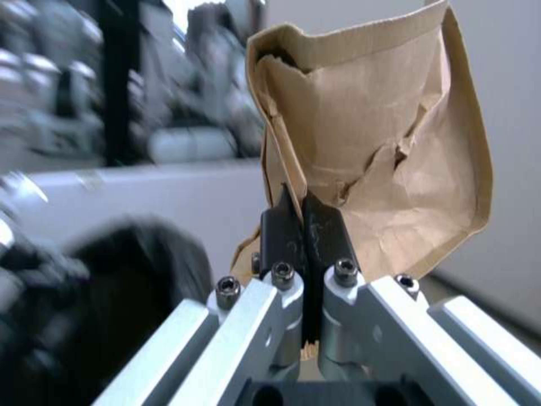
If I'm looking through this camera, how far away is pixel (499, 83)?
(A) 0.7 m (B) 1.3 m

B

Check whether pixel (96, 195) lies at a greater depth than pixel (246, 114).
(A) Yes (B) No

B

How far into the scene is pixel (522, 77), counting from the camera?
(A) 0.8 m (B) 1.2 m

B

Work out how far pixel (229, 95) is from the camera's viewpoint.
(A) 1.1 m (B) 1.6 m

B

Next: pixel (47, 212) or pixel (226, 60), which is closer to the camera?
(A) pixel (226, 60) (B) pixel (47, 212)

B

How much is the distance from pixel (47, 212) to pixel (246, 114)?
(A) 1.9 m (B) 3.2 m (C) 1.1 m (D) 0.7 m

C

